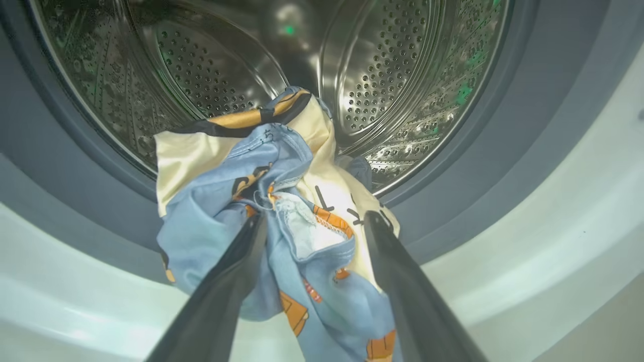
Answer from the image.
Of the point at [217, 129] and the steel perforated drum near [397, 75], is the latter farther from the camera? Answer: yes
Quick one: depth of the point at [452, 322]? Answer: about 5.6 centimeters
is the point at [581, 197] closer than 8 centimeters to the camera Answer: no
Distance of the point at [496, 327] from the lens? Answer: about 20.2 centimeters
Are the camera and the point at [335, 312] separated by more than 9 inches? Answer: no
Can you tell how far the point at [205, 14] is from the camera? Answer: about 36.0 centimeters
